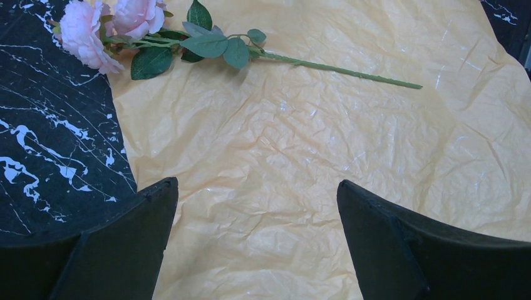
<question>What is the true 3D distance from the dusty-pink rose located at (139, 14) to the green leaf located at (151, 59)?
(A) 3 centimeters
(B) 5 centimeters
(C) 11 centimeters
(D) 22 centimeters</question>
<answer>B</answer>
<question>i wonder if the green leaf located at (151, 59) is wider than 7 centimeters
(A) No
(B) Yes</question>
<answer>A</answer>
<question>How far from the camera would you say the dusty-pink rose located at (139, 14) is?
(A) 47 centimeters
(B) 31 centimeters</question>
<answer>B</answer>
